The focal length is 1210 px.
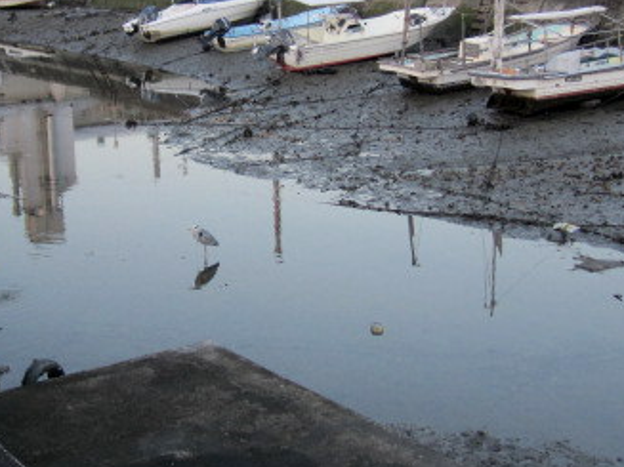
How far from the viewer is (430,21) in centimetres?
2958

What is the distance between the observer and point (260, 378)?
695 cm

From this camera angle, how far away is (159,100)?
29046 millimetres

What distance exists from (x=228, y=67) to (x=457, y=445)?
2237cm

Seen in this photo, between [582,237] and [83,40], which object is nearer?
[582,237]

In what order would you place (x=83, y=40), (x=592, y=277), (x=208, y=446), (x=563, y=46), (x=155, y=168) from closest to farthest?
(x=208, y=446)
(x=592, y=277)
(x=155, y=168)
(x=563, y=46)
(x=83, y=40)

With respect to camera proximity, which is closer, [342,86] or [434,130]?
[434,130]

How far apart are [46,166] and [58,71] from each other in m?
13.0

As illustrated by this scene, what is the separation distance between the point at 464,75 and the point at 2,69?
1659 centimetres

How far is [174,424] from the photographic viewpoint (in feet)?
20.5

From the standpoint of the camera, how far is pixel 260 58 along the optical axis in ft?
103

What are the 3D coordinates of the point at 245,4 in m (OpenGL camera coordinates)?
(-1.98, 6.82, -35.56)

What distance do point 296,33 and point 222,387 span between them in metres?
23.5

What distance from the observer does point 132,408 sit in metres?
6.43

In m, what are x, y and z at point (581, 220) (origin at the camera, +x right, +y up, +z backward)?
(3.71, 0.20, -17.05)

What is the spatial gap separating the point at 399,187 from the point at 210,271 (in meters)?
4.66

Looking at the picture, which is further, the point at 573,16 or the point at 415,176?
the point at 573,16

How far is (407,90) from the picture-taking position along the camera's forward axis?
26131 millimetres

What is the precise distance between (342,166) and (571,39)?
7.73 meters

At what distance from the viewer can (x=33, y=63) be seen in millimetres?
36602

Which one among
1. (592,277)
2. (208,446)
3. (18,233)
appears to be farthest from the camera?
(18,233)

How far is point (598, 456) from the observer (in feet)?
34.0

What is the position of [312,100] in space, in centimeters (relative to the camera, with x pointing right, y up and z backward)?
(0, 295, -2661)
